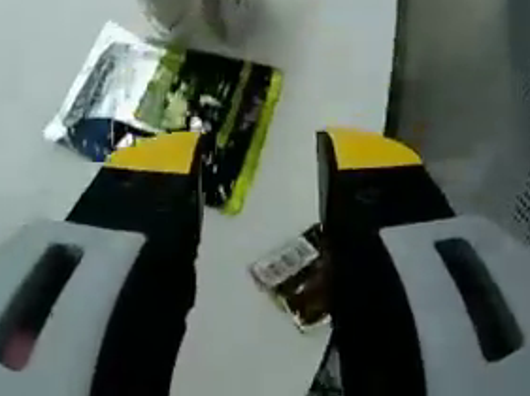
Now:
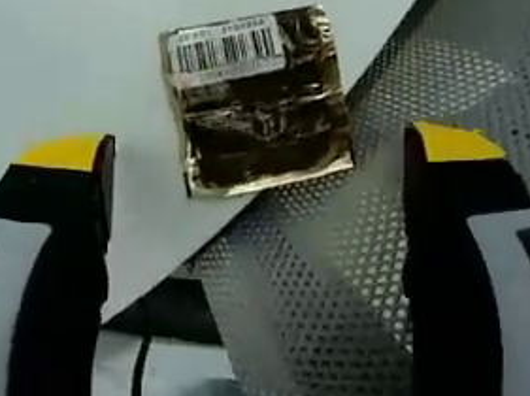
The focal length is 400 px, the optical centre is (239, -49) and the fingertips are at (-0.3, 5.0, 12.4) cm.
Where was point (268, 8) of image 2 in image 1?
[297, 233]
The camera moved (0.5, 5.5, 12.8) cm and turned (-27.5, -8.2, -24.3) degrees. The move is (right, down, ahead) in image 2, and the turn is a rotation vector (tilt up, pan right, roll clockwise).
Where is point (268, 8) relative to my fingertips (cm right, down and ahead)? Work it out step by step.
Same point in image 1: (297, 233)
Lens distortion: too large to triangulate
Depth ≈ 14.7 cm
Right of the camera = (x - centre x) · depth / focal length = (268 - 239) · 14.7 / 400 = 1.1 cm
Down from the camera = (y - centre y) · depth / focal length = (8 - (-49)) · 14.7 / 400 = 2.1 cm
Offset = (right, down, depth) - fingertips = (1.1, 2.1, 14.7) - (-0.3, 5.0, 12.4) = (1.4, -2.9, 2.3) cm
Between the fingers? no
